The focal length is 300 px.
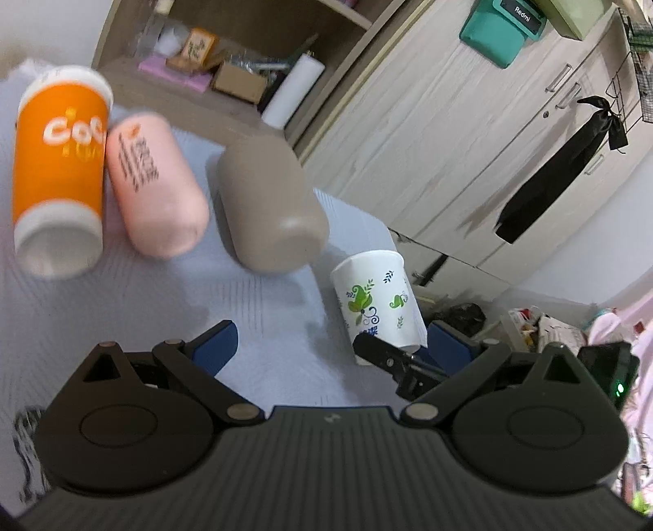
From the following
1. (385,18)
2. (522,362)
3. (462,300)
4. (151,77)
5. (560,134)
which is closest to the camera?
(522,362)

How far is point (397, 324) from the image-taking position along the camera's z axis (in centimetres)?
22.4

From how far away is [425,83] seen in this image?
0.491m

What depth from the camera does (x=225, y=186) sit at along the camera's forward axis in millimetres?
235

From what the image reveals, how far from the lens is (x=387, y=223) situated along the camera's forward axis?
75.8 centimetres

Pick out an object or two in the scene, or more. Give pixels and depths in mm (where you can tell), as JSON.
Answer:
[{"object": "pink tumbler", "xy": [155, 191], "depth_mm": 160}, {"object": "grey-brown tumbler", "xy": [269, 204], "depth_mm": 207}, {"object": "orange cup", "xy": [56, 172]}]

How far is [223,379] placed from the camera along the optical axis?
17.1cm

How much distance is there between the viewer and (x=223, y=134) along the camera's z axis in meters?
0.546

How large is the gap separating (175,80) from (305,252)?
560mm

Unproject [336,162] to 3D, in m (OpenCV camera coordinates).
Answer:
(0.013, -0.183, 0.606)

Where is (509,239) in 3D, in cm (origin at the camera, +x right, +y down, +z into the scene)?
(46.7, -3.4, 69.9)

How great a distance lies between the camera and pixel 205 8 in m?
0.541

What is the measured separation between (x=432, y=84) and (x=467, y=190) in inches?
12.32

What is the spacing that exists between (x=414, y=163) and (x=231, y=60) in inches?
20.42

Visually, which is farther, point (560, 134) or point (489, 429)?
point (560, 134)

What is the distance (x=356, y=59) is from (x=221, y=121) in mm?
297

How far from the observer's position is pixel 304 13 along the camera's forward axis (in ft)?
1.997

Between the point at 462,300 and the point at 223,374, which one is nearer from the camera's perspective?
the point at 223,374
